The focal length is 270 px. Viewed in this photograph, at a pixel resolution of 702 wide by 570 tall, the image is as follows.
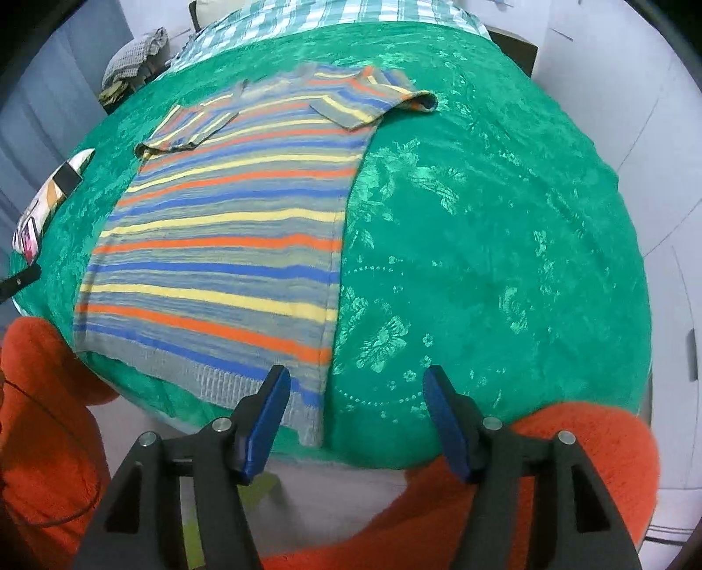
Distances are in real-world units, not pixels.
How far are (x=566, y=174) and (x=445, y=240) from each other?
0.21 metres

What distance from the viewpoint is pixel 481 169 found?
22.6 cm

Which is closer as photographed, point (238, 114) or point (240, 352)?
point (240, 352)

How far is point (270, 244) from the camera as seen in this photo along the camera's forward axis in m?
0.21

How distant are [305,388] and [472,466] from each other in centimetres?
12.8

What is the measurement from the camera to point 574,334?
0.16m

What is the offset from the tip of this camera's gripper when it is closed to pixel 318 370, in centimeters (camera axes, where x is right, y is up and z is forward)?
(-2.2, -1.0, 4.4)

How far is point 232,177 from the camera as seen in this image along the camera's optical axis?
25.3 centimetres

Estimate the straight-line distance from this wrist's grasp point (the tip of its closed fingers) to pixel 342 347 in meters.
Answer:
0.05

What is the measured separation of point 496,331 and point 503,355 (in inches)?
0.73

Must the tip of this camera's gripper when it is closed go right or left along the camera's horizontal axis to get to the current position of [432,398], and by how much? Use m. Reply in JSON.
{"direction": "right", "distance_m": 0.032}

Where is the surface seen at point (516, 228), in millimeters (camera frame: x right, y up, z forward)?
(149, 64, 202)

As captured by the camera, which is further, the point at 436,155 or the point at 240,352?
the point at 436,155

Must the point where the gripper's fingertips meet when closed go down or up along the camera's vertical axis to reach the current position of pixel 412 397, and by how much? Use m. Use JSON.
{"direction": "down", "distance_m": 0.027}

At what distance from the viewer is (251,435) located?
7.1 cm

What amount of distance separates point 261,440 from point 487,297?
177 millimetres

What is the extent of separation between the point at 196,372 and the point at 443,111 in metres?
0.39

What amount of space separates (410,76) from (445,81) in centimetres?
5.7

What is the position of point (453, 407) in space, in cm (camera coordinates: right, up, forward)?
(3.6, -3.7, 8.3)

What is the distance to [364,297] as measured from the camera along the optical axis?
19.0cm

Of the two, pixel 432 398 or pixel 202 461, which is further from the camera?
pixel 432 398

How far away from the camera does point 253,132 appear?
28.7cm

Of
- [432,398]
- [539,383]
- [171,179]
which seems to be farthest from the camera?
[171,179]

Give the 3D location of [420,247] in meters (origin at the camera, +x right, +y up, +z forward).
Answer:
(0.055, 0.041, 0.202)

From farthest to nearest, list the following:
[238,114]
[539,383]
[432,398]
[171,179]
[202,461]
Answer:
1. [238,114]
2. [171,179]
3. [539,383]
4. [432,398]
5. [202,461]

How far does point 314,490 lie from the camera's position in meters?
0.57

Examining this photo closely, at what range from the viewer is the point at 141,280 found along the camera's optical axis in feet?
0.71
